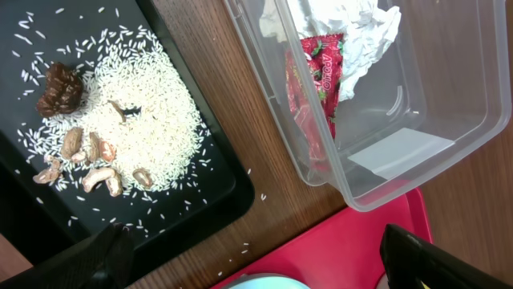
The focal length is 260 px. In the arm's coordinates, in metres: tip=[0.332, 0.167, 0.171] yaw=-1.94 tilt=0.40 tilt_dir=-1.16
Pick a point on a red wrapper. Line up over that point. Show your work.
Red wrapper: at (321, 46)
Spot straight below the gripper: (204, 146)
Gap right in the image ≈ 0.111 m
Gap up in the image ≈ 0.100 m
Image right, in the arm's axes = (cos(yaw), sin(yaw)) = (cos(-1.94), sin(-1.94)) = (-0.361, -0.933)
Image up, in the arm's axes = (-sin(yaw), cos(yaw)) = (0.933, -0.361)
Move = gap right · image right + gap up · image up = 0.111 · (-0.361, -0.933) + 0.100 · (0.933, -0.361) = (0.053, -0.140) m
New position = tip + move = (0.332, 0.167) + (0.053, -0.140) = (0.385, 0.027) m
Distance to move = √(0.053² + (-0.140)²) = 0.150 m
Lined up to begin with (within 0.02 m)? 0.150 ≥ 0.02, so no
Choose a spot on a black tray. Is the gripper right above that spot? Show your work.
Black tray: at (191, 224)
Spot straight below the gripper: (204, 146)
Gap right in the image ≈ -0.016 m
Gap up in the image ≈ -0.082 m
Image right, in the arm's axes = (cos(yaw), sin(yaw)) = (cos(-1.94), sin(-1.94)) = (-0.361, -0.933)
Image up, in the arm's axes = (-sin(yaw), cos(yaw)) = (0.933, -0.361)
Move = gap right · image right + gap up · image up = -0.016 · (-0.361, -0.933) + (-0.082) · (0.933, -0.361) = (-0.071, 0.045) m
New position = tip + move = (0.332, 0.167) + (-0.071, 0.045) = (0.261, 0.212) m
Distance to move = √((-0.071)² + 0.045²) = 0.084 m
Lined up (within 0.02 m)? 0.084 ≥ 0.02, so no
